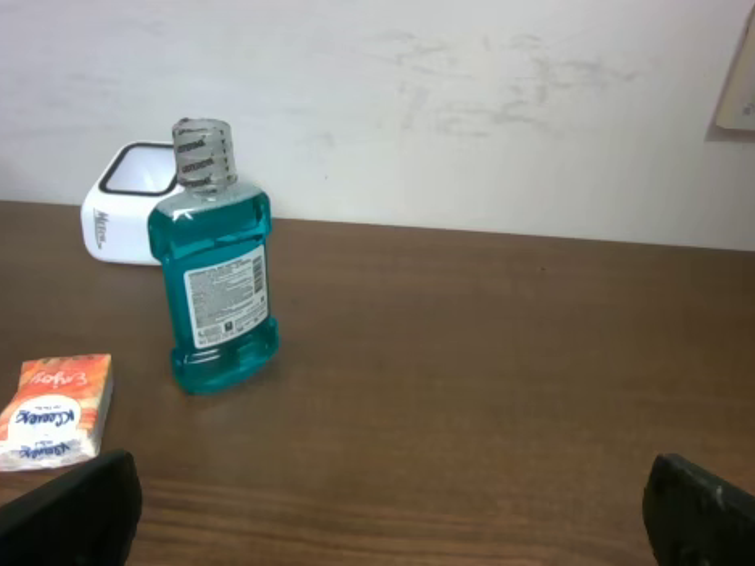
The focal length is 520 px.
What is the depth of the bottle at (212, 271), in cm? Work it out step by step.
Real span ≈ 17.4 cm
Edges: (203, 120), (220, 389)
Span in the image = √((220 - 203)² + (389 - 120)²) = 270 px
Depth = focal length × real span / span in the image = 520 × 17.4 / 270 = 33.5 cm
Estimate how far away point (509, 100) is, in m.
0.569
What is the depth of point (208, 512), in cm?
27.6
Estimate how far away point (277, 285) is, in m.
0.494
